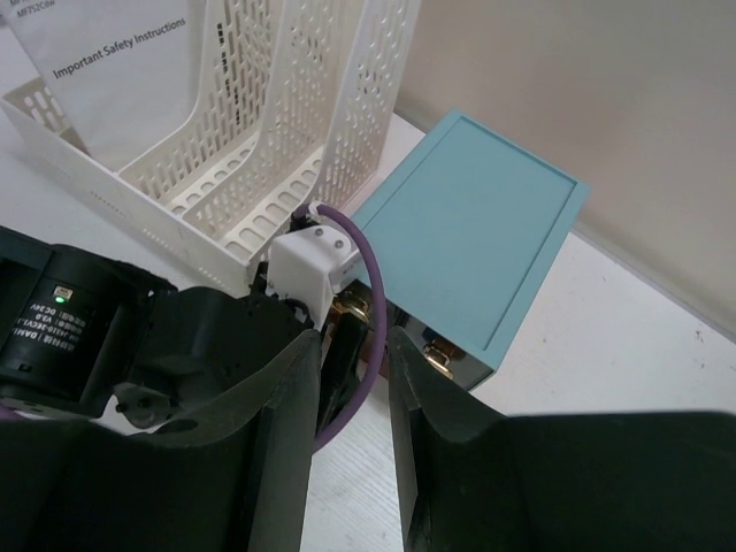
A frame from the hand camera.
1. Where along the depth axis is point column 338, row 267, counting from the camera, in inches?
11.8in
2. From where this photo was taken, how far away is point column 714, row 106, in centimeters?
43.5cm
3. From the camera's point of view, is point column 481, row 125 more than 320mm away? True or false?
true
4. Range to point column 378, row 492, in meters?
0.414m
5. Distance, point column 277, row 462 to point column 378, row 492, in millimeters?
369mm
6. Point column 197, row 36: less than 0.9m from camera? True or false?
true
